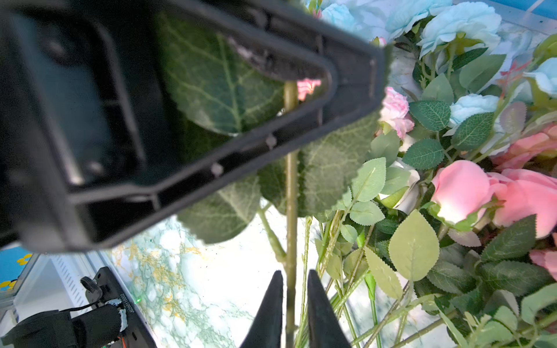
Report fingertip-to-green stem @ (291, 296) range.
Around 0.8 centimeters
